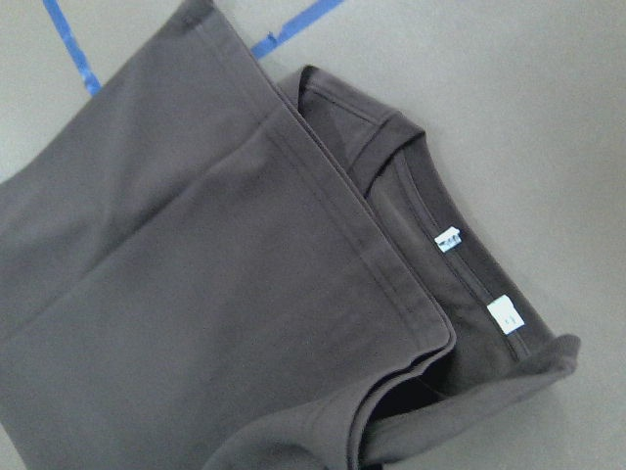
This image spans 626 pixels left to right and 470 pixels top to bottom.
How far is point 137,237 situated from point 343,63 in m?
0.18

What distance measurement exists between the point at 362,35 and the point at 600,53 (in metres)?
0.13

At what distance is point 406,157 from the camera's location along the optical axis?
273 millimetres

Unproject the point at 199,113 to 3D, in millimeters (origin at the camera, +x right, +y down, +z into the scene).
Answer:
(-76, -80, 299)

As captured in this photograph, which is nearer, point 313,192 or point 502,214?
point 502,214

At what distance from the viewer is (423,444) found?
0.21 meters

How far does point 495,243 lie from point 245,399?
7.18 inches

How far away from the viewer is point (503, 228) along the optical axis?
0.26 meters

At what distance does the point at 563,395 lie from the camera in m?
0.26

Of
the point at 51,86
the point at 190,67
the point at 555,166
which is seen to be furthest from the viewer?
the point at 51,86

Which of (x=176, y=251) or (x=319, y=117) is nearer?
(x=319, y=117)

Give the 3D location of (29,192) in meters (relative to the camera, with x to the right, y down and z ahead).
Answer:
(-0.210, -0.030, 0.333)

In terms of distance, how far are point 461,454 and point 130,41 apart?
343mm

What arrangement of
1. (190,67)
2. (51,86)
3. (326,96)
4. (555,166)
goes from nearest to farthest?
(555,166), (326,96), (190,67), (51,86)

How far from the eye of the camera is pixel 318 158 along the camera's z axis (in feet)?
0.93

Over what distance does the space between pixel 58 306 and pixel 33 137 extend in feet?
0.41

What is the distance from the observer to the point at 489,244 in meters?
0.26

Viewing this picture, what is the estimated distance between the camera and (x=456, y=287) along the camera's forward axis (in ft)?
0.87

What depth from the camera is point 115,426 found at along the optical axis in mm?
317

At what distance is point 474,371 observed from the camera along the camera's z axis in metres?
0.26

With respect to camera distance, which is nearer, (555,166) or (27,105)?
(555,166)

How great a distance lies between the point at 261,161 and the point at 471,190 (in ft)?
0.43

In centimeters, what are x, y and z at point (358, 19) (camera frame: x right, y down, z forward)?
(2.7, -13.2, 27.9)
